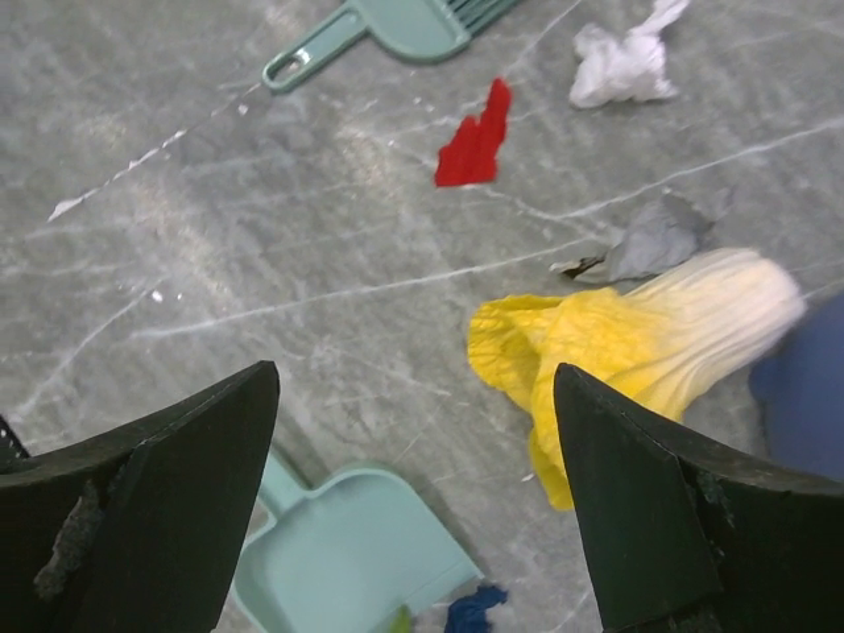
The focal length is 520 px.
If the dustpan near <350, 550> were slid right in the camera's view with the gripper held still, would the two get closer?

yes

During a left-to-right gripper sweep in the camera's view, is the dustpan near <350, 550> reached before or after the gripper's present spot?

before

